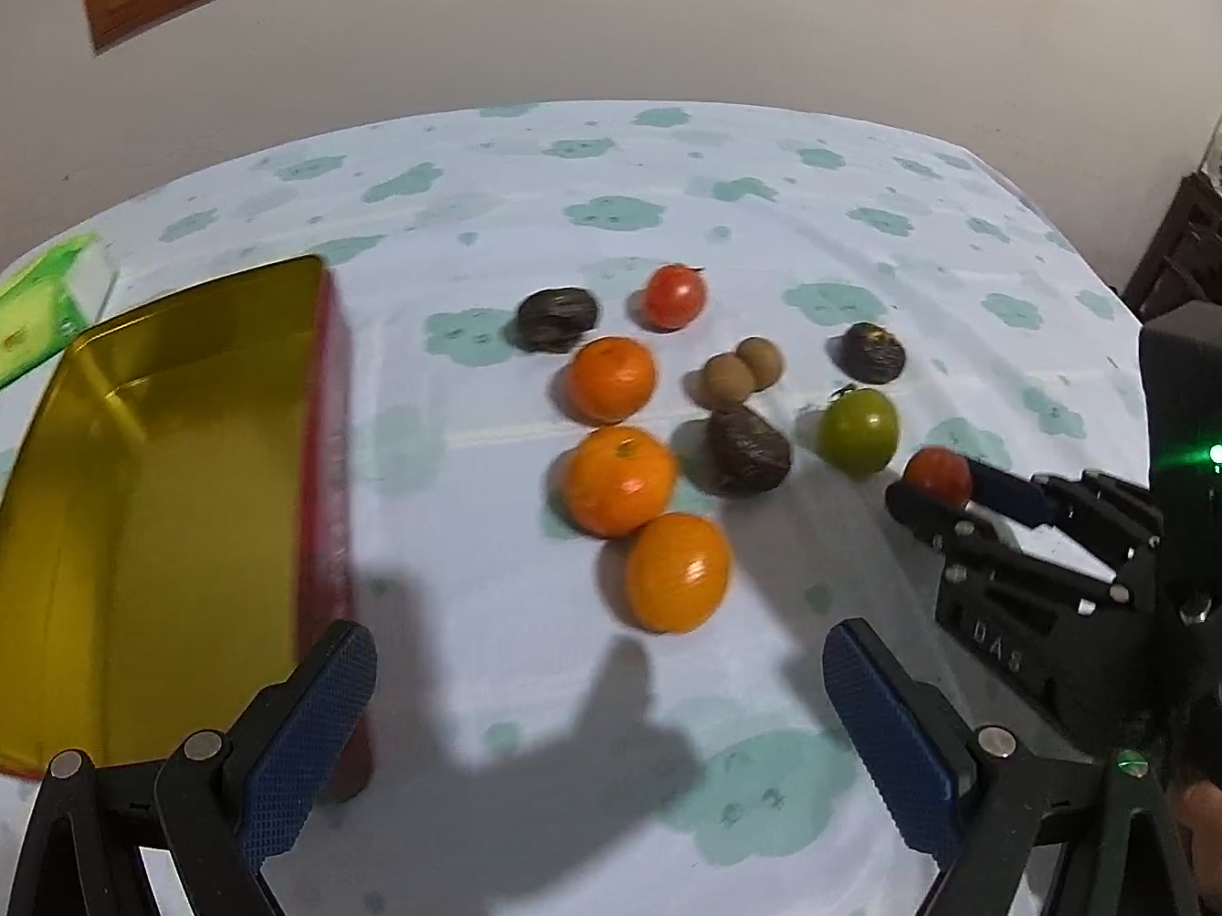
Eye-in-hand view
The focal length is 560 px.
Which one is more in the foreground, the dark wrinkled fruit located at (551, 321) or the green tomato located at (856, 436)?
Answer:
the green tomato
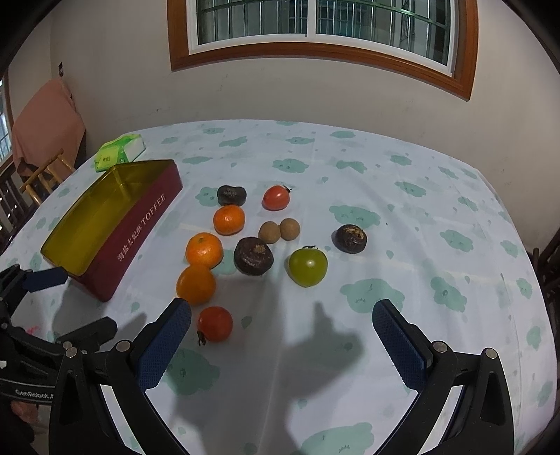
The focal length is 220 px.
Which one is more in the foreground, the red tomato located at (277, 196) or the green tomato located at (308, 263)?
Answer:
the green tomato
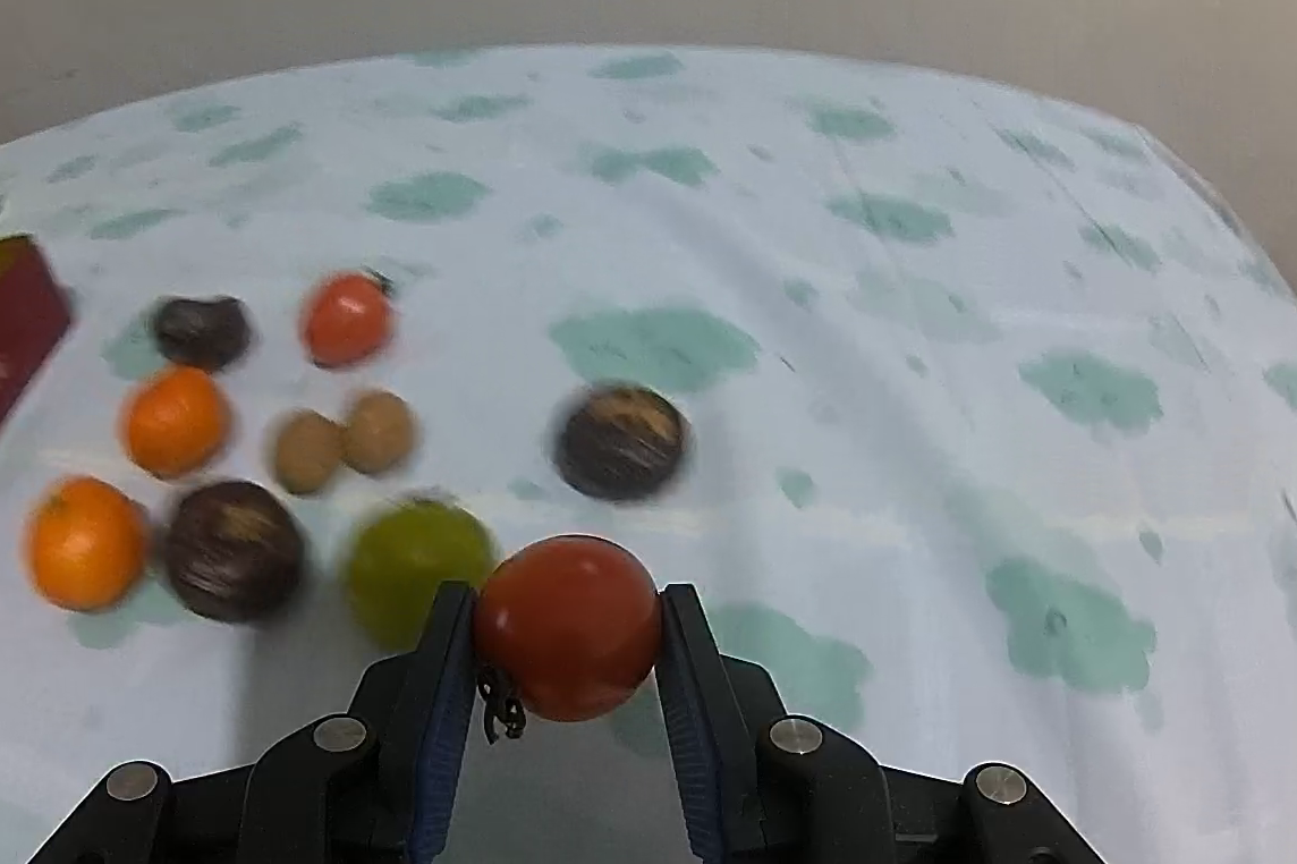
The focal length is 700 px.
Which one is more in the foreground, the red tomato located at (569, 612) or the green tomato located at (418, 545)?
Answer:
the red tomato
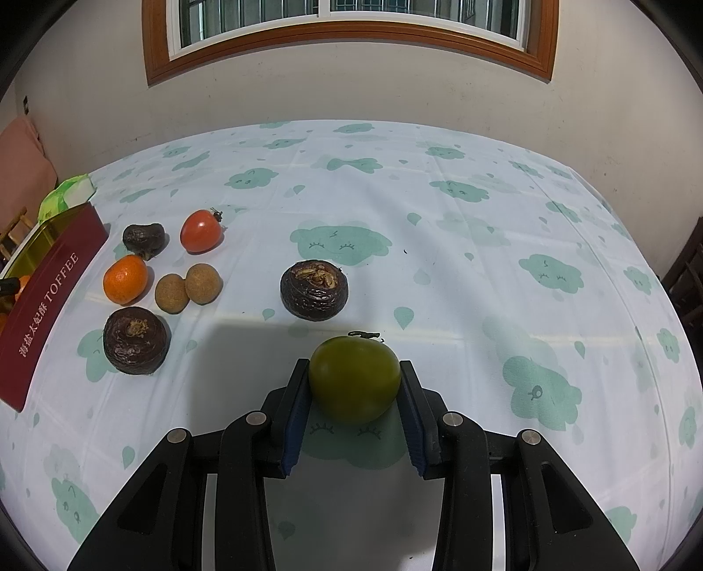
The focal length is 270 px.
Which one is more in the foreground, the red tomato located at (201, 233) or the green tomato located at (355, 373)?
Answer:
the green tomato
